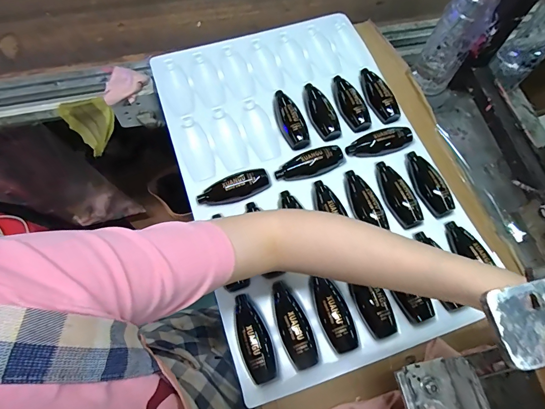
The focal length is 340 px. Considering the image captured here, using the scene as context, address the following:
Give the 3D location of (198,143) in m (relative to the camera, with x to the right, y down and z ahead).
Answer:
(-0.113, -0.093, 0.524)

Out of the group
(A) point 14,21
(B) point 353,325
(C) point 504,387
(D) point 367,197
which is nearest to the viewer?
(C) point 504,387

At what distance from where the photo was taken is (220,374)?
521 millimetres

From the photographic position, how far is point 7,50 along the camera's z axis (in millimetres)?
696

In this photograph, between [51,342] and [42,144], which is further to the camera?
[42,144]

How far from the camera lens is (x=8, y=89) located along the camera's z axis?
63.5cm

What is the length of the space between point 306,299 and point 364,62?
40.0 centimetres

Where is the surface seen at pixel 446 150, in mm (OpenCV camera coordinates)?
(284, -88, 558)

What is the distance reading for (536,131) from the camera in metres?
0.581

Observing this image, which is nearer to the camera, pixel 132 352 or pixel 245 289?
pixel 132 352

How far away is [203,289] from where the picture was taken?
270 millimetres

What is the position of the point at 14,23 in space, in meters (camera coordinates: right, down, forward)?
(-0.532, -0.372, 0.706)

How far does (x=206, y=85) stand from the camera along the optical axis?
559 mm

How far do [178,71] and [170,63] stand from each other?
21 mm

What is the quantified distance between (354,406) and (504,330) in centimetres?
30.8

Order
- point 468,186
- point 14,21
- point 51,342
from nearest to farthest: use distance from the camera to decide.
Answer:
point 51,342, point 468,186, point 14,21

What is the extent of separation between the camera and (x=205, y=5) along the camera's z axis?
733 mm

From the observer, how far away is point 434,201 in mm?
537

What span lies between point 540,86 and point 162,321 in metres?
1.269

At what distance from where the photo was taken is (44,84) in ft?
2.100

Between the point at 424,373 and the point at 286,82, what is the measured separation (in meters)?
0.454

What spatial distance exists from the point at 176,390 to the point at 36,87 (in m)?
0.639

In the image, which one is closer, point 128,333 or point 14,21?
point 128,333
